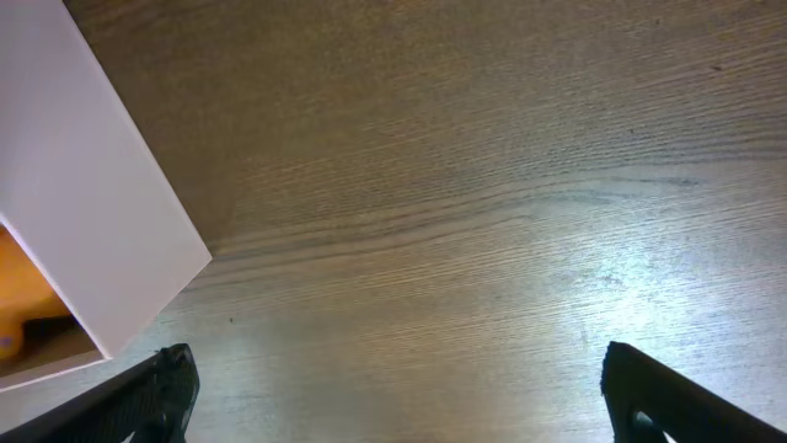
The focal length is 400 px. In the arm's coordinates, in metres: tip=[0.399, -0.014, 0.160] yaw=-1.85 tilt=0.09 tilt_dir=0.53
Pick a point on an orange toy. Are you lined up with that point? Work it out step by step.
Orange toy: pixel (28, 289)
Spot straight below the gripper: (408, 178)
Error right in the image ≈ -0.222 m
Error up in the image ≈ -0.056 m
Image right, in the arm's axes = (cos(yaw), sin(yaw)) = (cos(-1.85), sin(-1.85)) = (-0.276, -0.961)
Image up, in the arm's axes = (-sin(yaw), cos(yaw)) = (0.961, -0.276)
Move = error right * image right + error up * image up = -0.222 * (-0.276, -0.961) + (-0.056) * (0.961, -0.276) = (0.007, 0.229) m
New position = tip + move = (0.399, -0.014) + (0.007, 0.229) = (0.406, 0.215) m
Length of the move = sqrt(0.007^2 + 0.229^2) = 0.229 m
Lined up (within 0.02 m)? 0.229 >= 0.02, so no
